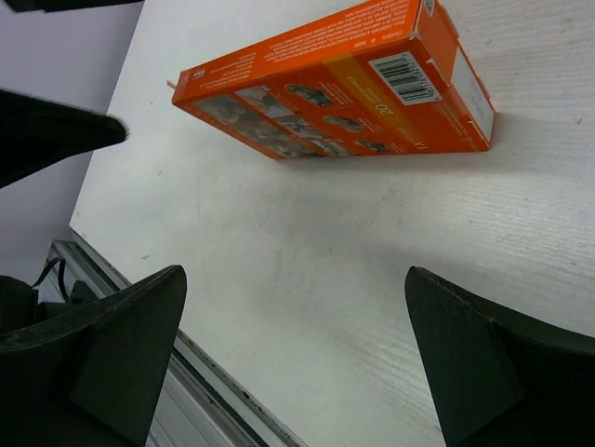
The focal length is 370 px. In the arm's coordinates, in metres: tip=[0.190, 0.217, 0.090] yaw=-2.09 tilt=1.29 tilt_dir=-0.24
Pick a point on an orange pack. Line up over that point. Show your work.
Orange pack: at (375, 78)
Spot straight below the gripper: (396, 289)
Gap right in the picture ≈ 0.040 m (measured parallel to the ground, though from here the point appears left of the landing spot)
Gap up in the picture ≈ 0.078 m
Picture right, in the arm's axes = (cos(yaw), sin(yaw)) = (cos(-2.09), sin(-2.09)) = (-0.496, -0.868)
Picture up, in the arm's axes = (-sin(yaw), cos(yaw)) = (0.868, -0.496)
Move = gap right × picture right + gap up × picture up = 0.040 × (-0.496, -0.868) + 0.078 × (0.868, -0.496) = (0.048, -0.073) m
Goal = tip + move = (0.190, 0.217) + (0.048, -0.073) = (0.238, 0.144) m
Length of the move = √(0.048² + (-0.073)²) = 0.087 m
Already lined up (within 0.02 m)? 0.087 ≥ 0.02, so no
